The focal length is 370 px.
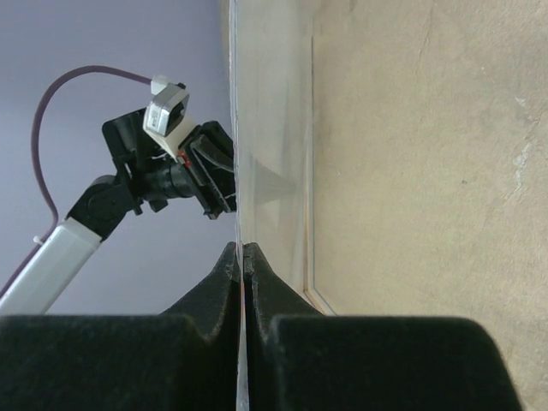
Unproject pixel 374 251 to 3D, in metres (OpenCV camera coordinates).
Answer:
(0.085, 0.039, 0.324)

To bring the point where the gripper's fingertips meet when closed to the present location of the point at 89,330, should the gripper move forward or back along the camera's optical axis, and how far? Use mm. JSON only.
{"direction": "back", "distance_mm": 117}

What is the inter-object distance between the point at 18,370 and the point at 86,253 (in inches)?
19.26

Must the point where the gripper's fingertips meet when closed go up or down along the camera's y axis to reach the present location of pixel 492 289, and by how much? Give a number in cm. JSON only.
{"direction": "down", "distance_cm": 2.8}

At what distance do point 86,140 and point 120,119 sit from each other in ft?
1.298

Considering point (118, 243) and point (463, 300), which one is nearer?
point (463, 300)

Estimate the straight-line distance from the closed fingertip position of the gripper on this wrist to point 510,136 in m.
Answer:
0.143

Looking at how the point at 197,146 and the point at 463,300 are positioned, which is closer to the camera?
the point at 463,300

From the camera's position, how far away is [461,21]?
20.5 cm

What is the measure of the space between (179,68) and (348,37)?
1.950ft

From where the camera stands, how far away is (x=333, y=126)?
363mm

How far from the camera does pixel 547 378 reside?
187 millimetres

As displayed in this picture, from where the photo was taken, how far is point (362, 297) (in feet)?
1.168

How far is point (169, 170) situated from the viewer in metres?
0.447

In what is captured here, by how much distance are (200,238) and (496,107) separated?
2.397 feet

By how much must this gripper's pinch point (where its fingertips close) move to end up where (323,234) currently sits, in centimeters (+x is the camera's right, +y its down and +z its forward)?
(6.7, 1.4, 27.1)

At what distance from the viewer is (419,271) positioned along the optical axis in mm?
268

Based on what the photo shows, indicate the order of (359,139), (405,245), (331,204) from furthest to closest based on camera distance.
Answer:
(331,204), (359,139), (405,245)

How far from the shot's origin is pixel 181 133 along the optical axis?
0.412m

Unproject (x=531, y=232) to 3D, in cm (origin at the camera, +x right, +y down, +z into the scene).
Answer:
(12.2, 1.3, 18.5)

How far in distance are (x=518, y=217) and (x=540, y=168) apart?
0.027 metres

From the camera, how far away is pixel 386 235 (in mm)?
303

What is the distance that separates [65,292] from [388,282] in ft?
2.420

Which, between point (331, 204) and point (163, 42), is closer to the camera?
point (331, 204)

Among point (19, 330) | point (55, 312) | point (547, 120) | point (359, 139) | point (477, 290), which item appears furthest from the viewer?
point (55, 312)

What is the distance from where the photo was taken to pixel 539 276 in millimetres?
184

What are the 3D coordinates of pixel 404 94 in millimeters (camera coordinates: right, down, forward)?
(87, -75, 258)
